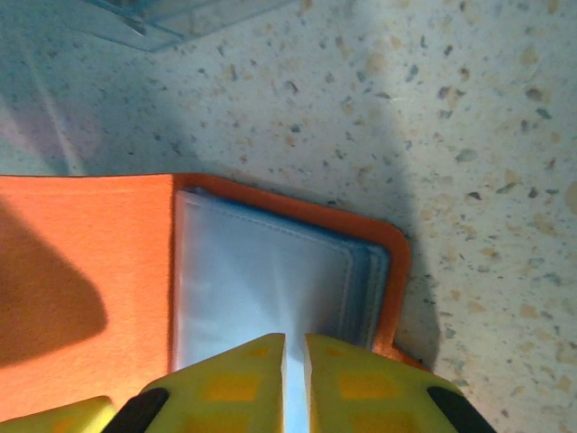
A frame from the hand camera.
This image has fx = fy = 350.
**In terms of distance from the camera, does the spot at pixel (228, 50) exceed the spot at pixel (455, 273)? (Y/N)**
Y

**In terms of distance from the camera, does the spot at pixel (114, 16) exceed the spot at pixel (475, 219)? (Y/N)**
Y

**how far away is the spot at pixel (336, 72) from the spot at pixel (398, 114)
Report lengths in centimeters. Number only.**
1.9

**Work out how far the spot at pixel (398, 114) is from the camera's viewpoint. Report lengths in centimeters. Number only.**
7.7

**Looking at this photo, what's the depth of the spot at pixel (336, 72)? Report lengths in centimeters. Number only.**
8.4

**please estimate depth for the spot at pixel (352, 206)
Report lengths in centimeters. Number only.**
8.8

